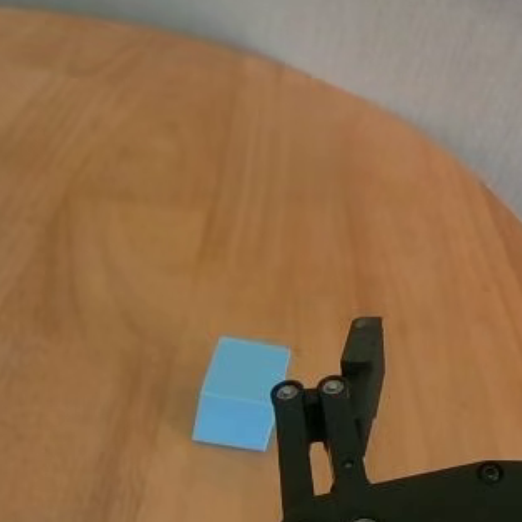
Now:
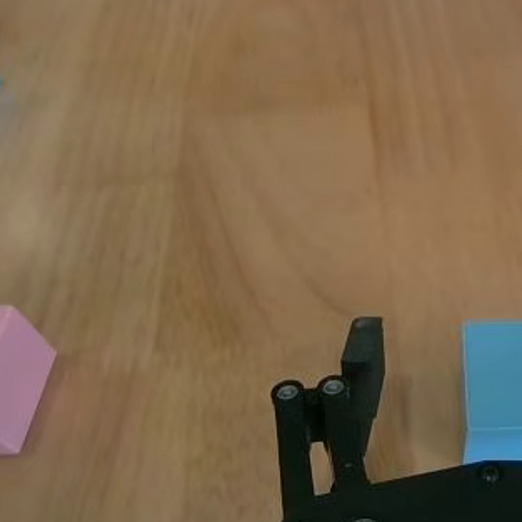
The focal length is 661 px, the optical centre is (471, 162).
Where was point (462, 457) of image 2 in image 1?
[194, 436]
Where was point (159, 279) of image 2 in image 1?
[9, 285]
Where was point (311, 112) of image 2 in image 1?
[163, 208]
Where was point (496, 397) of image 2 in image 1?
[226, 380]
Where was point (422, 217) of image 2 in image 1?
[221, 289]
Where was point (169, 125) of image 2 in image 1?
[52, 192]
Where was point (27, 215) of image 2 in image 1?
out of view
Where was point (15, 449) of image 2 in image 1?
out of view
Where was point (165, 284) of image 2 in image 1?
[13, 290]
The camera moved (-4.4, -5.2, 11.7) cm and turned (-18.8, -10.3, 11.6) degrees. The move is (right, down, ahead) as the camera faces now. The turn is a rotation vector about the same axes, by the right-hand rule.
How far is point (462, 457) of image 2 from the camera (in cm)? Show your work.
Match in image 1: (194, 436)
Lens distortion: small
With the camera's turn undone = (194, 436) rotated by (18.8, 10.3, -11.6) degrees = (373, 230)
Parallax in y = 230 - 457 = -227 px
Pixels from centre = 230 - 162 = 68 px
Depth = (focal length × move down - pixels from centre × move ahead) / parallax = (661 × (-5.2) - 68 × 11.7) / (-227) = (-3437.2 - 795.6) / (-227) = -4232.8 / (-227) = 18.6 cm
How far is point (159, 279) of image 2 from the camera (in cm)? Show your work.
Match in image 1: (9, 285)
Lens distortion: too large to triangulate
Depth by eye ≈ 22.0 cm
